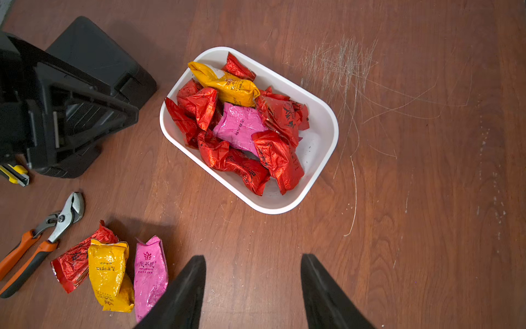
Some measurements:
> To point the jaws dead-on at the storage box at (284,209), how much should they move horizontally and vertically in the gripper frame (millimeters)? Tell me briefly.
Move the gripper 35mm to the right and 62mm down.
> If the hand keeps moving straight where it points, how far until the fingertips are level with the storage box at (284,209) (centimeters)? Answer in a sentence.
Ignoring sideways offset, the storage box at (284,209) is ahead of the fingertips along the gripper's pointing direction by 11.6cm.
